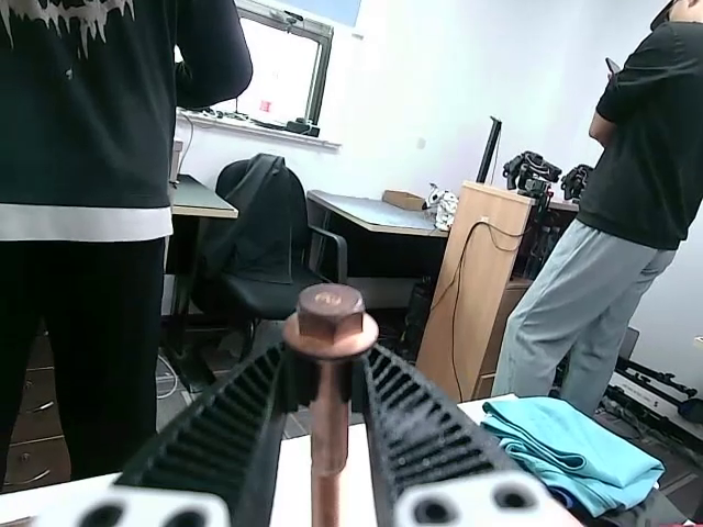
From the camera, how far is the surface at x=465, y=177? Give it in m. Tell me briefly. Answer: The surface at x=465, y=177 sits about 3.06 meters away.
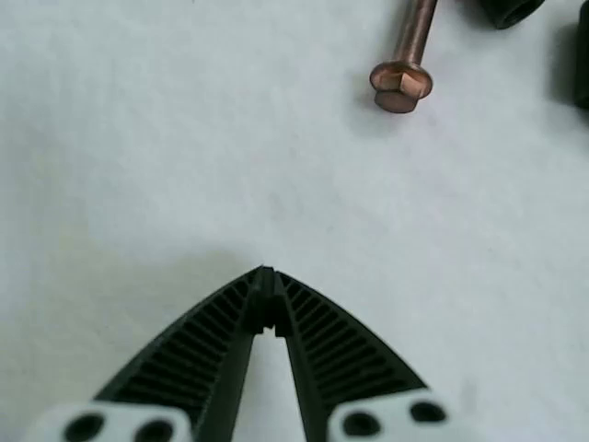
From the camera, how far is the flanged bolt at x=402, y=85? Give it in m. Tell me briefly. Answer: The flanged bolt at x=402, y=85 sits about 0.14 meters away.
